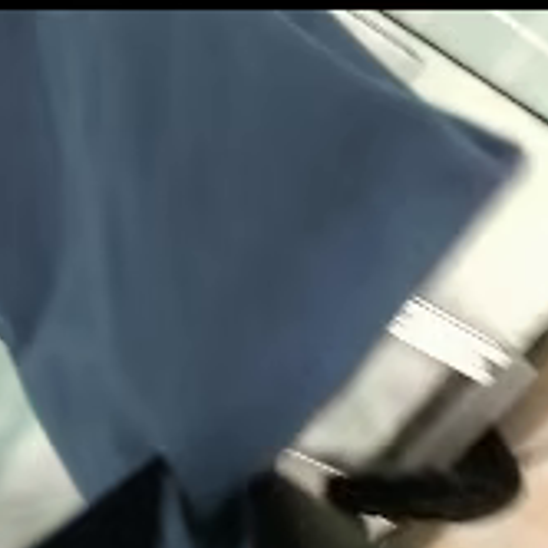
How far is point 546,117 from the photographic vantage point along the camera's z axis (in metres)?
0.403

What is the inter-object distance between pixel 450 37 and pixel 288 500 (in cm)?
28.6

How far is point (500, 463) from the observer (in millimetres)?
477

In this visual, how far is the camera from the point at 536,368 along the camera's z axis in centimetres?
45.9

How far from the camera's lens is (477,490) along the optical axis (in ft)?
1.567

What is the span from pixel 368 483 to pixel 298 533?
34.2cm

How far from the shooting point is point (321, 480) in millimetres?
466

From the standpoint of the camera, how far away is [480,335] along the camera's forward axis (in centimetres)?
44.1

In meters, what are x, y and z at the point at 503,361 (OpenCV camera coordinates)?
(0.132, 0.051, 0.451)

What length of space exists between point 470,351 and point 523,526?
144 millimetres

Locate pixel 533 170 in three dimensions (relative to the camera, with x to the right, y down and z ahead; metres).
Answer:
(0.133, -0.053, 0.413)

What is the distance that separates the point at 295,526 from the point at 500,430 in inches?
14.03

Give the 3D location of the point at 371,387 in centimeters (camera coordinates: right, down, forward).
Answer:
(5.7, 6.7, 44.7)

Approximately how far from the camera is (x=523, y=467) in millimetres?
485

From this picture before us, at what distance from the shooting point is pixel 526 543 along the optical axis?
1.673ft

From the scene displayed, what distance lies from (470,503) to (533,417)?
6.6cm

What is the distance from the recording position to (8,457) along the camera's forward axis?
16.72 inches

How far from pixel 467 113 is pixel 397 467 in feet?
0.699
